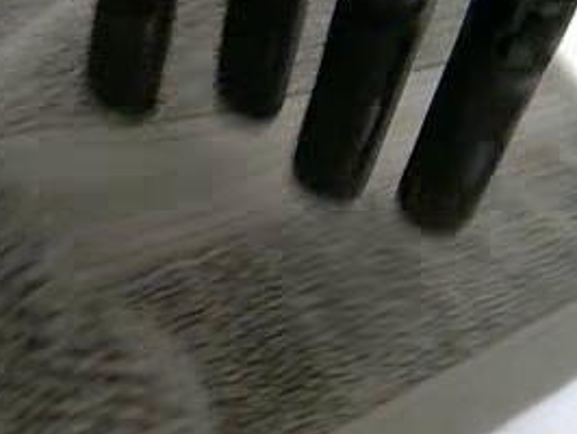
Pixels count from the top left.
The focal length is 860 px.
From this vantage point, how far off is the surface at (61,77)? Measure in m. Digits only. 0.210
How far into the scene is the surface at (135,270), counting from the camera? Measure in m. Digits only. 0.188
What's the range from the camera to the surface at (46,113)? Measure in m. Digits only. 0.202
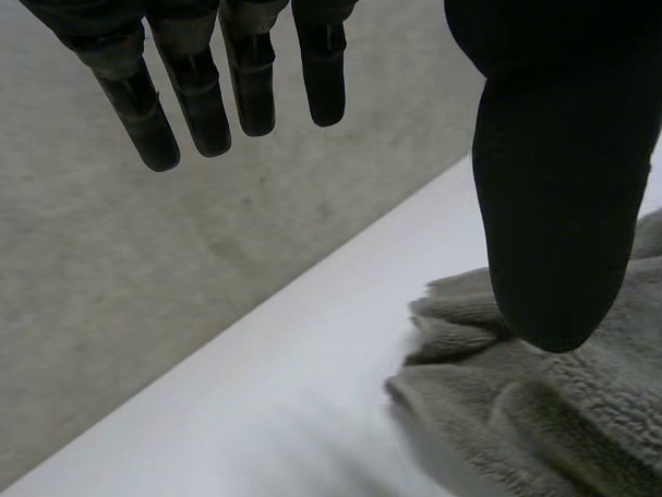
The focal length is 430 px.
From this vantage point, how far off is the surface at (290,64)? Measure in m. Digits only. 0.704
How far into the scene is the surface at (192,334), counting from the camera? Measure in m. Digits only. 0.640
What's the range from the camera to the surface at (314,251)? Measure in m. Digits only. 0.737
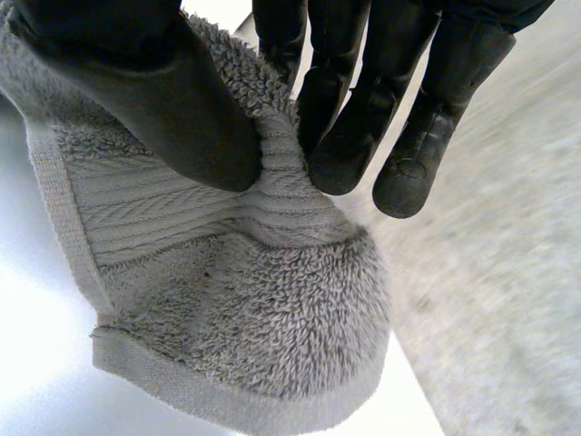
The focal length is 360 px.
From this vantage point, how far off is the surface at (460,294)? Measure in m. Digits only. 0.552
How far into the scene is the surface at (398,343), counting from the camera? Measure in m. Digits only. 0.598
What's the range from the camera to the surface at (400,264)? Measure in m. Digits only. 0.613
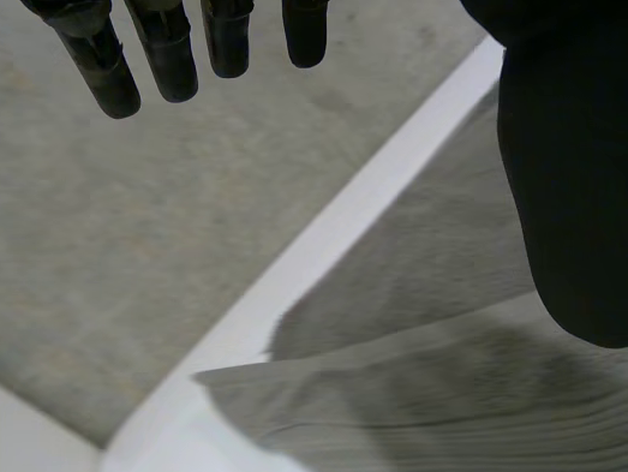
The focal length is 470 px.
From this vantage point, how far off is the surface at (345,112)? Measure in m. Digits only. 0.701
How far into the scene is the surface at (286,168), counting from the camera? Measure in m. Digits only. 0.692
What's the range from the camera to the surface at (209,356)? Measure in m. Digits only. 0.616
